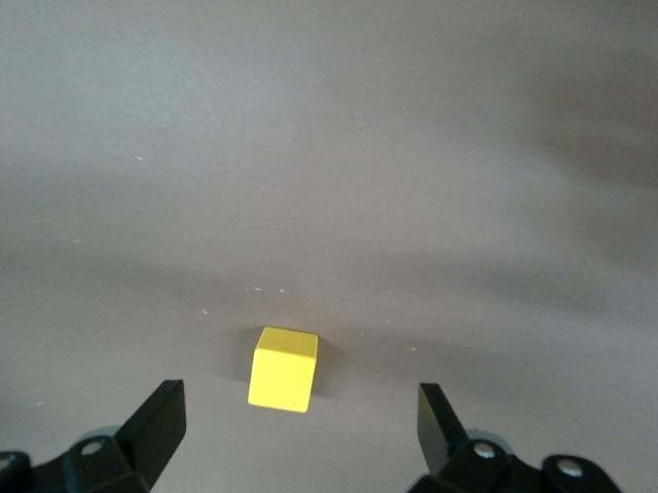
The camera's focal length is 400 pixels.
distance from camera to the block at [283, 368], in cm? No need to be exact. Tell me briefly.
The block at [283, 368] is at a depth of 32cm.
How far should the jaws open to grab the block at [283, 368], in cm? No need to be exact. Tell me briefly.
The real width of the block at [283, 368] is roughly 5cm.
